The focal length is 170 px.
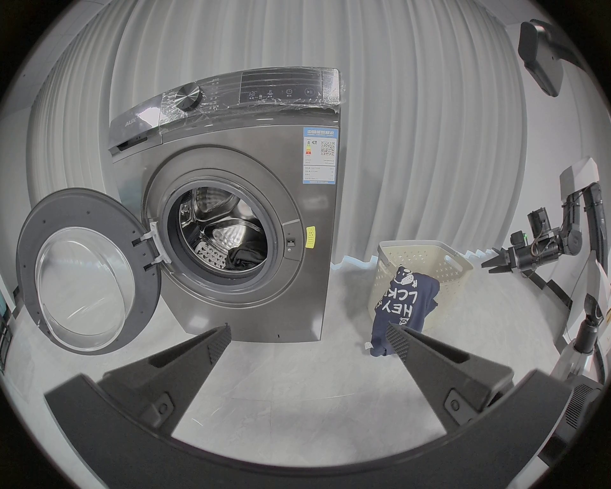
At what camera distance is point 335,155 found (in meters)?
0.297

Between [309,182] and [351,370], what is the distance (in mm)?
639

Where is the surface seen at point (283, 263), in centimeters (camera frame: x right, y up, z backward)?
(-5.6, -5.1, -41.7)

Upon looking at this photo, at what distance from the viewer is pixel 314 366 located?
0.523 m

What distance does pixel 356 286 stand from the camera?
919 millimetres

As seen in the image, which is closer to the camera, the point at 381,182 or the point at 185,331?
the point at 185,331

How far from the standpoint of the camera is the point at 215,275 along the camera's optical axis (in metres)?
0.485

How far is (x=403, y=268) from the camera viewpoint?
0.456 m

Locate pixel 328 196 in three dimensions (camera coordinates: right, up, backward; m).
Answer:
(0.048, 0.098, -0.335)

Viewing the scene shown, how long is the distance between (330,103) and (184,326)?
2.863 ft

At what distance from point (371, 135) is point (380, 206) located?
0.401 meters

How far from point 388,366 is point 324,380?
25.4cm

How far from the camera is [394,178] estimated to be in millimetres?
863

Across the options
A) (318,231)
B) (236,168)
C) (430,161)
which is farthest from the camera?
(430,161)

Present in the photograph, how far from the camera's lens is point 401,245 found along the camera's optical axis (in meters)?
0.658

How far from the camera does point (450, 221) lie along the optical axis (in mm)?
1000

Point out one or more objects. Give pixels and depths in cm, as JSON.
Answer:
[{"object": "dark garment", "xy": [246, 254], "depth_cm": 55.2}]

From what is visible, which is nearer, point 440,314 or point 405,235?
point 440,314
